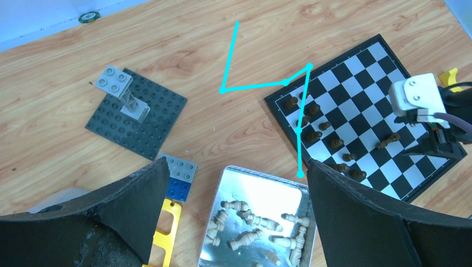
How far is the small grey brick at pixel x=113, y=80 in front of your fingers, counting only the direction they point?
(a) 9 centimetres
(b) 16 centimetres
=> b
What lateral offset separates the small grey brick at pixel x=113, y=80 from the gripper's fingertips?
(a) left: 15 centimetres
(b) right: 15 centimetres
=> a
